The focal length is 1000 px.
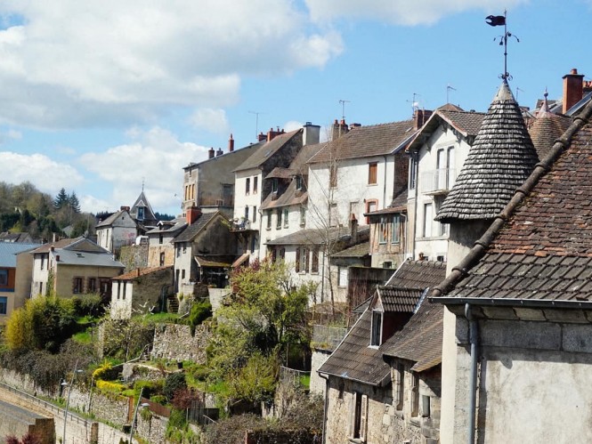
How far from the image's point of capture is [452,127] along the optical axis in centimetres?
4244

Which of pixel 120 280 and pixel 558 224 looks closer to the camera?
pixel 558 224

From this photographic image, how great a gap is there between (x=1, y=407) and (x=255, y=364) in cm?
2228

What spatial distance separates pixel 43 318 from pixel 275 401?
3373 cm

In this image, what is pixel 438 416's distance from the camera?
1951cm

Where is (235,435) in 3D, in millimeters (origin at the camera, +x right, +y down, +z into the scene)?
(-2054, 7249, 33831)

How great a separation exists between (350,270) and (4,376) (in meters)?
34.6

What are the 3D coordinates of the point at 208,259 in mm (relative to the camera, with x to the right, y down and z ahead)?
(-6045, 2591, 69116)

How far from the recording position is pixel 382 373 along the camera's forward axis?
23359 millimetres

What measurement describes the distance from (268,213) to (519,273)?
5510cm

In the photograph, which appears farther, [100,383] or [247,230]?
[247,230]

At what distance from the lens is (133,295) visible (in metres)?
68.2

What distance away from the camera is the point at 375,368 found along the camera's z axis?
23953 mm

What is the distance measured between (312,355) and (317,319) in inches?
213

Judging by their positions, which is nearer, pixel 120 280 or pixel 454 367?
pixel 454 367

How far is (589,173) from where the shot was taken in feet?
37.3

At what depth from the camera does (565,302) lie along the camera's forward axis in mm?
10235

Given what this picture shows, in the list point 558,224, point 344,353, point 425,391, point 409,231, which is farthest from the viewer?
point 409,231

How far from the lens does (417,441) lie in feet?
68.1

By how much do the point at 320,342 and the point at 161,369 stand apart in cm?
1586

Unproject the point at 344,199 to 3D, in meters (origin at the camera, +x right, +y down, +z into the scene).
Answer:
(2.78, -1.29, 57.54)

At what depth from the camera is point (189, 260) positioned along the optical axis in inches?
2699

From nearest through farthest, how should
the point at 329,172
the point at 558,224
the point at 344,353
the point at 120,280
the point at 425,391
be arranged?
1. the point at 558,224
2. the point at 425,391
3. the point at 344,353
4. the point at 329,172
5. the point at 120,280
